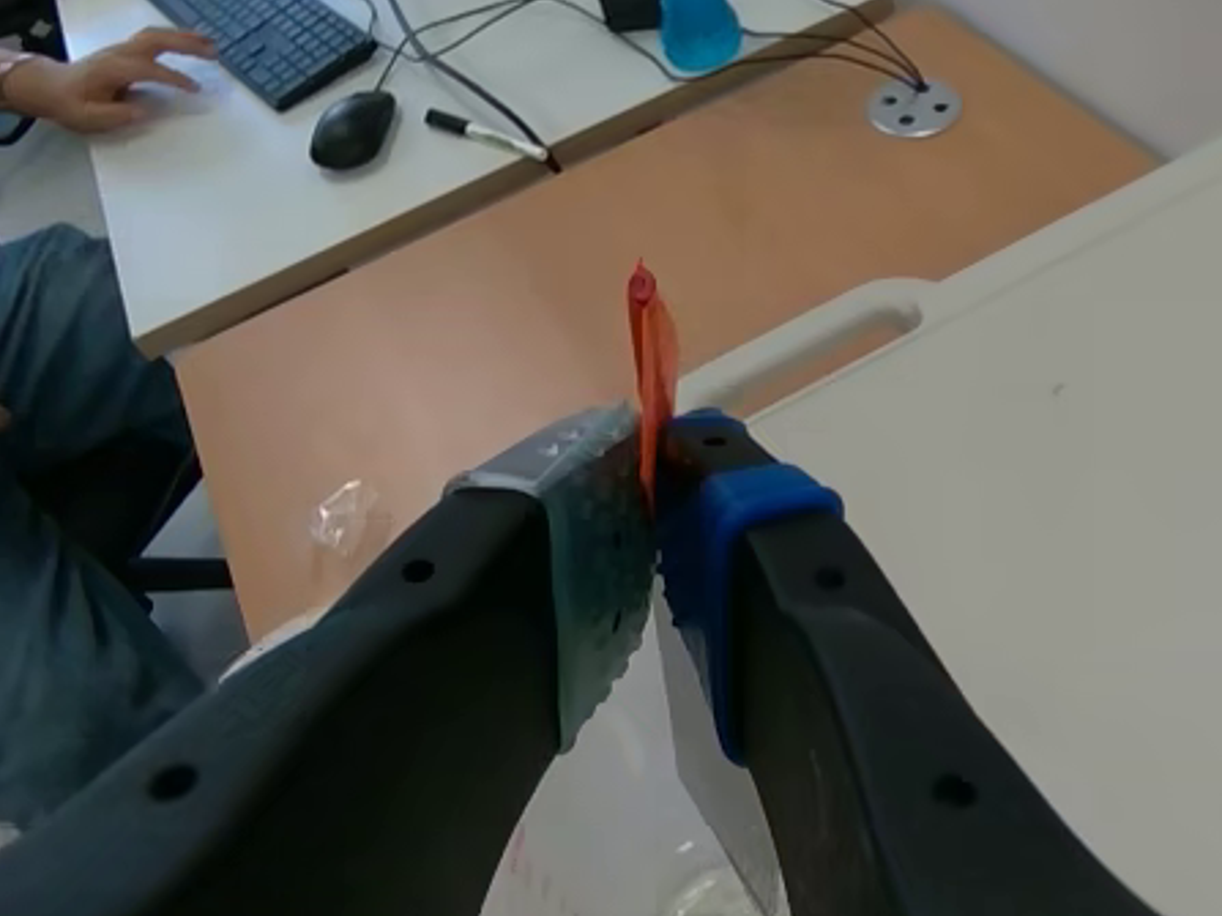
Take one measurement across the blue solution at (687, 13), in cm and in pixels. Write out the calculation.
Actual size ≈ 6.3 cm
Edges: (661, 15), (735, 11)
Apparent size = √((735 − 661)² + (15 − 11)²) = 74 px
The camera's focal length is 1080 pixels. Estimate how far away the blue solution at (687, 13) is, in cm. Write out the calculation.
Distance = focal length × actual size ÷ apparent size = 1080 × 6.3 ÷ 74 = 91.9 cm
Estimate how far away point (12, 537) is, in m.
0.96
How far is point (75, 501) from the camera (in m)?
1.08
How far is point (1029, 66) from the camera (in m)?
0.87
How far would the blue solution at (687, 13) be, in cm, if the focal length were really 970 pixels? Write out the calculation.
Distance = focal length × actual size ÷ apparent size = 970 × 6.3 ÷ 74 = 82.6 cm
